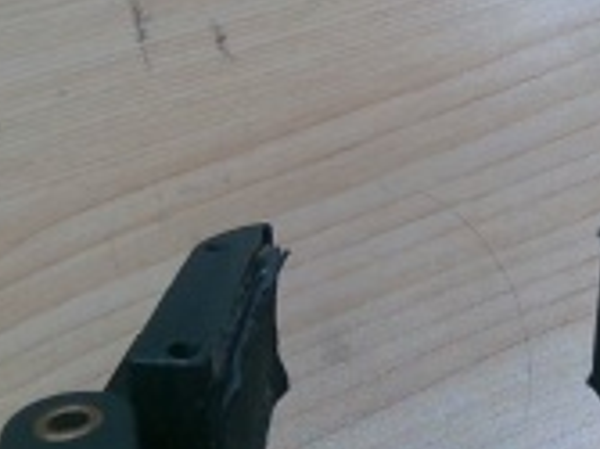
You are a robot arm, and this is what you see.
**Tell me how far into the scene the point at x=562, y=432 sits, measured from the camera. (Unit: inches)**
5.7 inches

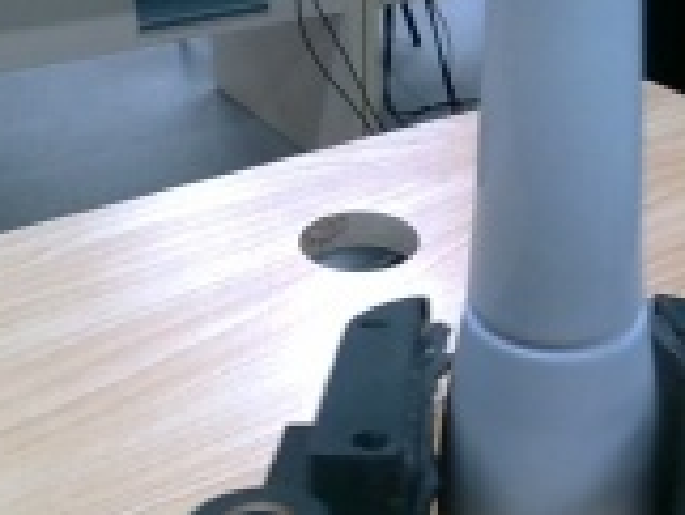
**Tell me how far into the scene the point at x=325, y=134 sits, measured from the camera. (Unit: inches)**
66.1 inches

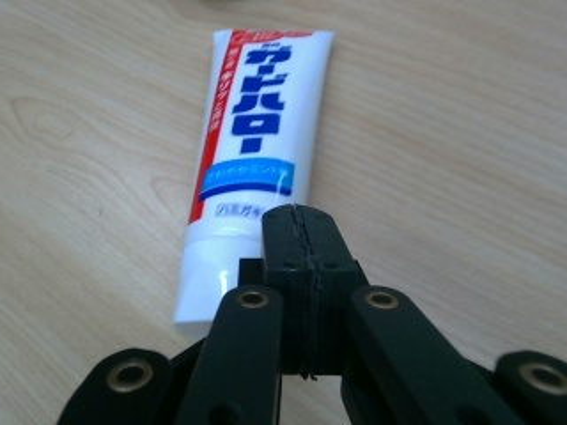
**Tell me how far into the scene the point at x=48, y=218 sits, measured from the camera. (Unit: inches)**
6.4 inches

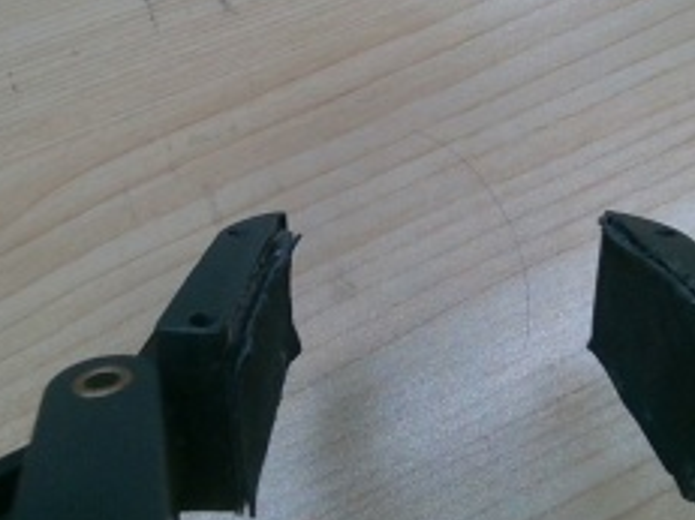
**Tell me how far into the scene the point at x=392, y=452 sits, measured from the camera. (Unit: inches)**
5.0 inches

